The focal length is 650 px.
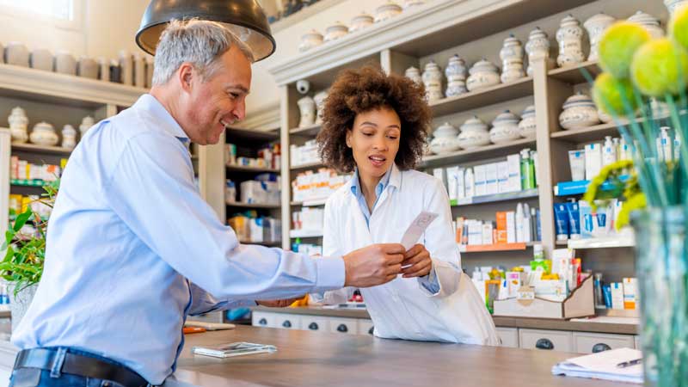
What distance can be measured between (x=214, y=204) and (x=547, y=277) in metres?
3.40

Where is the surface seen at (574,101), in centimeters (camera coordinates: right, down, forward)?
(133, -53, 371)

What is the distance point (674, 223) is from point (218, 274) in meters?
0.85

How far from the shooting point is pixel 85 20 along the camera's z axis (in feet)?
21.2

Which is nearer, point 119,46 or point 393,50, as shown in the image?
point 393,50

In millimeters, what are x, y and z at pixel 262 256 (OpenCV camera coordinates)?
(-169, 131, 1342)

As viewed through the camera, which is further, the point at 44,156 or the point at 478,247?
the point at 44,156

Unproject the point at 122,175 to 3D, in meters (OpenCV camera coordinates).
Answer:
(-0.45, -0.04, 1.31)

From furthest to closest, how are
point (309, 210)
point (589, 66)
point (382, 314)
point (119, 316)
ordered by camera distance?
point (309, 210) → point (589, 66) → point (382, 314) → point (119, 316)

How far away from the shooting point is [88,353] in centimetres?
126

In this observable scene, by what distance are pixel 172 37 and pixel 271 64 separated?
4.98m

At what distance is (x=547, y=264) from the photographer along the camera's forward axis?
11.5ft

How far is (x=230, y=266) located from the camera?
1.28m

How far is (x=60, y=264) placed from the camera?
51.6 inches

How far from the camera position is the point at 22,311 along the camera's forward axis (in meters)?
2.28

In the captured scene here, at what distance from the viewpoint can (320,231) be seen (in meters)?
5.16

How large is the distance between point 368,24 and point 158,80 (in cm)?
348

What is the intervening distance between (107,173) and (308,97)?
13.8 ft

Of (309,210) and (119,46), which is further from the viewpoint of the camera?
(119,46)

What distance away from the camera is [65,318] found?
1263mm

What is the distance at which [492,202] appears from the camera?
436 centimetres

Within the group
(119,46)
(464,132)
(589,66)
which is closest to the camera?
(589,66)

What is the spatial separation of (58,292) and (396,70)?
146 inches
